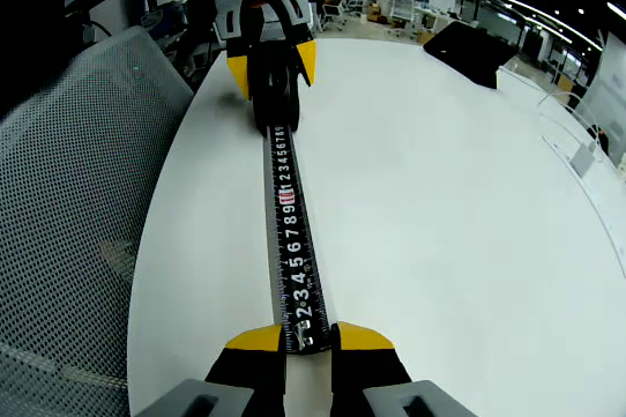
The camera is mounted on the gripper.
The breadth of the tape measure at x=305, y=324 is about 2cm.
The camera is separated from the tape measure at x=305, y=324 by 11cm.
